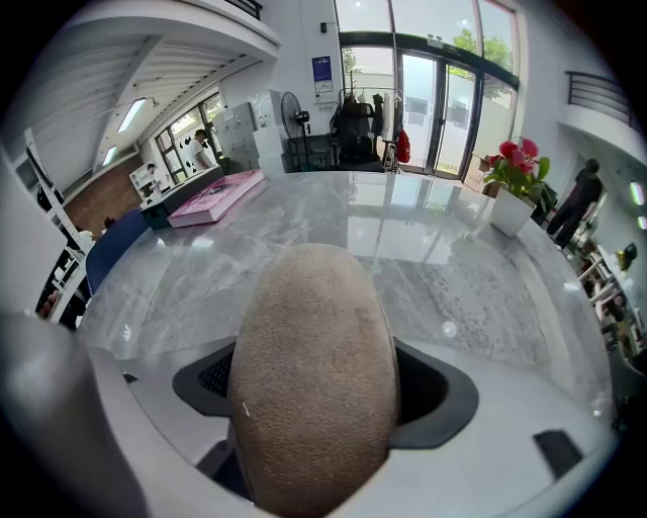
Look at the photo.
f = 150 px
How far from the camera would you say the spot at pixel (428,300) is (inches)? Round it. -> 5
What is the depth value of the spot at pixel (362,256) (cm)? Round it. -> 16
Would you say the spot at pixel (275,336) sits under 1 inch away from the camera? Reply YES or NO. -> NO
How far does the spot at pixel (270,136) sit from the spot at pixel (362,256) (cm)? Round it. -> 290
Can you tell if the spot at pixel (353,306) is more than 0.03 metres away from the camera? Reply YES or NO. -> YES
